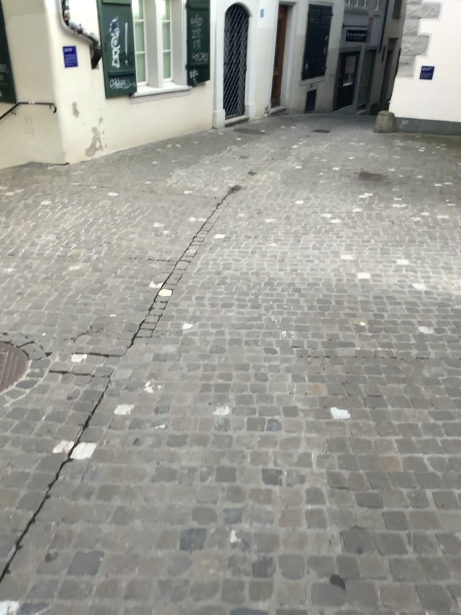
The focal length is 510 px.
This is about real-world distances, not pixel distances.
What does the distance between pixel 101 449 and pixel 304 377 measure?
44.3 inches

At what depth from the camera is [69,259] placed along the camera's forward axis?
4.32 m

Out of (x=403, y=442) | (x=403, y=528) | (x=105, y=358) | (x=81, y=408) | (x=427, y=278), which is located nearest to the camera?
(x=403, y=528)

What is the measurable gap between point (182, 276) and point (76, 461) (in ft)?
7.04

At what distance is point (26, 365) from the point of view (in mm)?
2820

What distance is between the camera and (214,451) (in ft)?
7.17

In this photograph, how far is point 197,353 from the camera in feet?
9.87

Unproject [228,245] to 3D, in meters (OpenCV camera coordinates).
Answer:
(-0.01, -0.51, 4.70)

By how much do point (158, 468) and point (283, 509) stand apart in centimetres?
54

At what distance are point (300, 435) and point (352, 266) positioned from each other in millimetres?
2244

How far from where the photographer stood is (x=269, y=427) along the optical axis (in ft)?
7.66

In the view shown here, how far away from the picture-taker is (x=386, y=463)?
2.09 m

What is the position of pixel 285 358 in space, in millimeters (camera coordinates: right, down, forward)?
(324, 329, 2932)

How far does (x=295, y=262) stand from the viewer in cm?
432

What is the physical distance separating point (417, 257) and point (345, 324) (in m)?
1.49

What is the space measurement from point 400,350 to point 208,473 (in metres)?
1.49

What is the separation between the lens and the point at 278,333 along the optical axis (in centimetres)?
321

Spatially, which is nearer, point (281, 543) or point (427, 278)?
point (281, 543)

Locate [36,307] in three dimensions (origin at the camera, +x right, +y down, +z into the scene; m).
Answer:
(-1.33, 0.05, 3.50)

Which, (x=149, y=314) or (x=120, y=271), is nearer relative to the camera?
(x=149, y=314)

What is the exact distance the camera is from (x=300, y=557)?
168 centimetres

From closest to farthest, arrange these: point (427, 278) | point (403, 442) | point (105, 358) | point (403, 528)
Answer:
1. point (403, 528)
2. point (403, 442)
3. point (105, 358)
4. point (427, 278)

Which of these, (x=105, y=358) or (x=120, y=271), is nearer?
(x=105, y=358)
